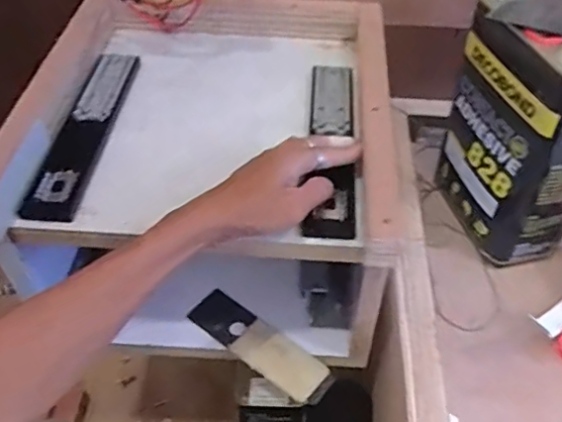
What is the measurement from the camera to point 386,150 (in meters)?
0.498

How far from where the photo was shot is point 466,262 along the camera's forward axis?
0.639m

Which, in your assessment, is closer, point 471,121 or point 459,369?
point 459,369

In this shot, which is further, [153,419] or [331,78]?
[153,419]

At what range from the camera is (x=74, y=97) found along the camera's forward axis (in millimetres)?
617

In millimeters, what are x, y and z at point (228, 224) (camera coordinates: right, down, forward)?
(-40, 10, 435)

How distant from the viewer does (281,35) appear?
727 millimetres

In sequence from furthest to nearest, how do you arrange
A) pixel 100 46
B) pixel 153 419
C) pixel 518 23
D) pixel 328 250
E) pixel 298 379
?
1. pixel 153 419
2. pixel 100 46
3. pixel 298 379
4. pixel 518 23
5. pixel 328 250

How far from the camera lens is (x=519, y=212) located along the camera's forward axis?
573 mm

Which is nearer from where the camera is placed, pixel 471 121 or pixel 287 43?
pixel 471 121

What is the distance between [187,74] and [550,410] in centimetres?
52.1

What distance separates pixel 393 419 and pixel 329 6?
0.494 metres

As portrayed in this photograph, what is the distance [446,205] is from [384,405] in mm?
269

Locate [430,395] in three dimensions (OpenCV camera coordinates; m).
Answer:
(0.130, 0.159, 0.479)

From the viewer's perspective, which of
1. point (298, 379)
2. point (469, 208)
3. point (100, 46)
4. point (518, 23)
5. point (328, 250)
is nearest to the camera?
point (328, 250)

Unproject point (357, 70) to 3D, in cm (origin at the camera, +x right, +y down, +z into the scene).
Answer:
(8.7, -15.8, 64.6)

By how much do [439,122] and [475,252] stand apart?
193 mm

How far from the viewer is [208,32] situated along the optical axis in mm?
713

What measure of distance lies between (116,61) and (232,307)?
0.318 meters

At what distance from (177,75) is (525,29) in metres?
0.375

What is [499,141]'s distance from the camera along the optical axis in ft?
1.866

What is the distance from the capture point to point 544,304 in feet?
1.968

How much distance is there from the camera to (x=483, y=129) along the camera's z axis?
58.9 cm
